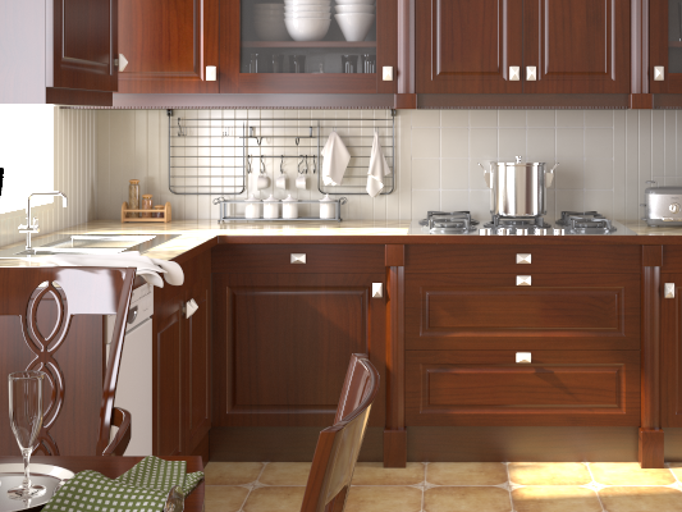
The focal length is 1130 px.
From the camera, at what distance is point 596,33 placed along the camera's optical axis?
3.97m

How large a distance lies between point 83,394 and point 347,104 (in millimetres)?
1648

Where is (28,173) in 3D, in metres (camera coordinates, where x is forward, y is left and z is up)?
(4.16, 1.11, 0.30)

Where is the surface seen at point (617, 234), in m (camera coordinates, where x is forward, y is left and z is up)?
(3.90, -0.96, 0.07)

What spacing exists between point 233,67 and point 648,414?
1.92 meters

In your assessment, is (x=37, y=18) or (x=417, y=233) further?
(x=417, y=233)

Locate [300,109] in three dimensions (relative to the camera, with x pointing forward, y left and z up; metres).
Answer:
(4.51, 0.16, 0.58)

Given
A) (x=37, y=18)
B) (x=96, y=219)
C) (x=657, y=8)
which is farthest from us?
(x=96, y=219)

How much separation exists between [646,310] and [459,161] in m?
1.01

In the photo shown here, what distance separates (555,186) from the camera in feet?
14.8

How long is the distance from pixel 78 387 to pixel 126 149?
195 cm

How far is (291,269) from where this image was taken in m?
4.06

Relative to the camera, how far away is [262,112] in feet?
15.0

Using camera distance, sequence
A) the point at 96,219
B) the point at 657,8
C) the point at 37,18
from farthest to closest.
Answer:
the point at 96,219
the point at 657,8
the point at 37,18

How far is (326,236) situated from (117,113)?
1.19m

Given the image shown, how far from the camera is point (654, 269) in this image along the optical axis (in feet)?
12.8

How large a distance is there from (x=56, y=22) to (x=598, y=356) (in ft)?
7.21

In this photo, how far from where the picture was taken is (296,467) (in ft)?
13.4

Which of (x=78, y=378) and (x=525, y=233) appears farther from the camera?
(x=525, y=233)

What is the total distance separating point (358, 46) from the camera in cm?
406

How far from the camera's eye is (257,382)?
4.11m

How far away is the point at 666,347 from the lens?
13.0ft

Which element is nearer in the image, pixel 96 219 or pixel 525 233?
pixel 525 233
